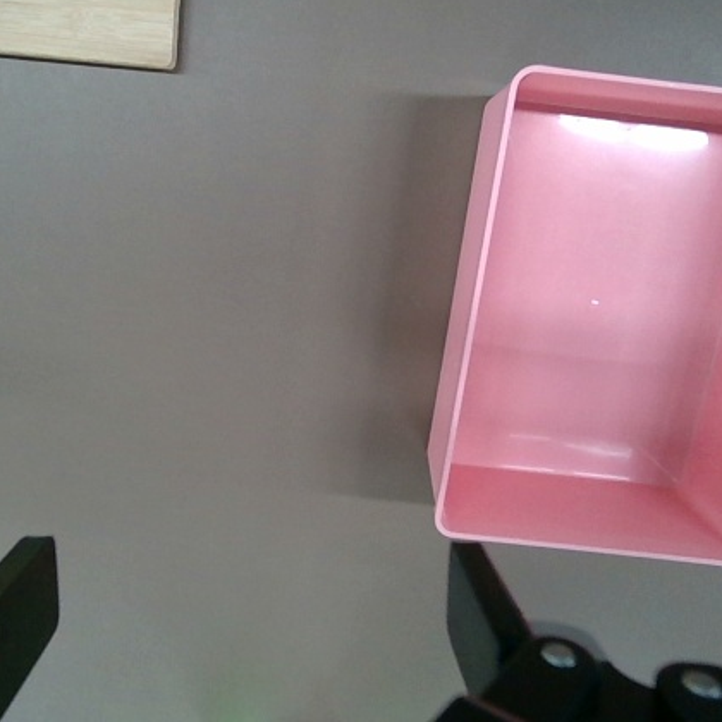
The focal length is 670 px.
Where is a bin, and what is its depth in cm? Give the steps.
Location: (473, 293)
Edges: (617, 555), (671, 83)
Size in the image = sqrt((671 - 617)^2 + (555 - 83)^2) = 475 px
Actual size: about 32.1 cm
Depth = focal length * actual size / size in the image = 670 * 32.1 / 475 = 45.3 cm
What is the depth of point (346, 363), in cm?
54.7
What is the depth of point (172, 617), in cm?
61.0
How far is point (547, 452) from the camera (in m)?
0.561
